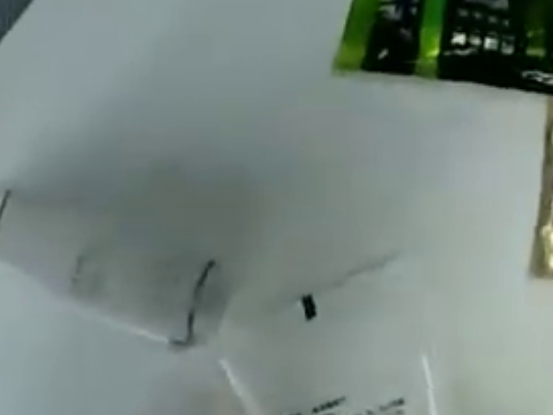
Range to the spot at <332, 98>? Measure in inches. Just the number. 5.1
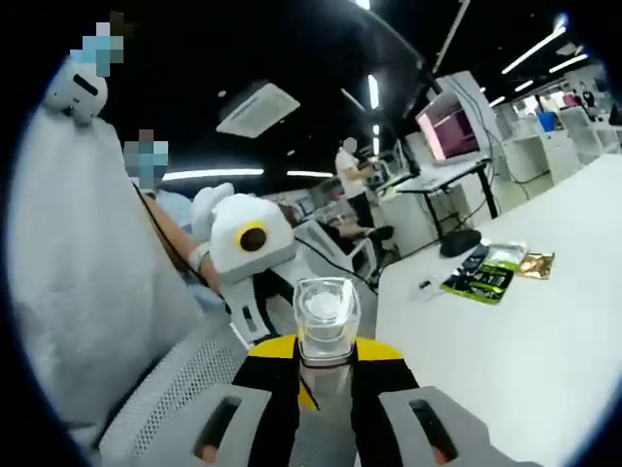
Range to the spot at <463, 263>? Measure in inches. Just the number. 11.7
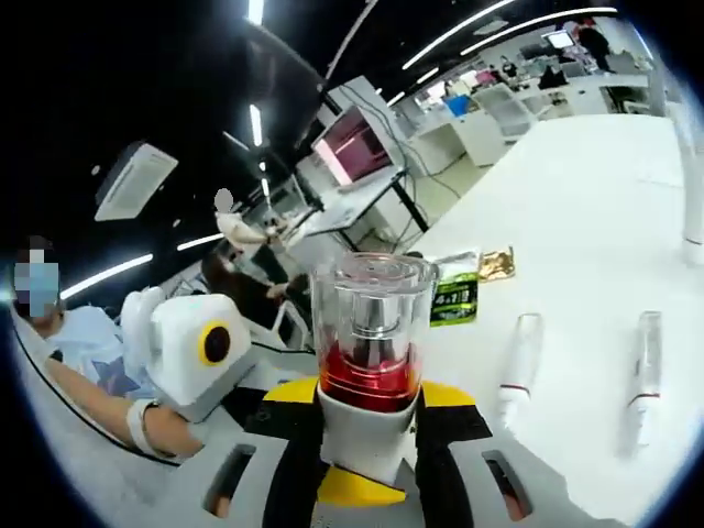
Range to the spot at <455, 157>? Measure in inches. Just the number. 122.1
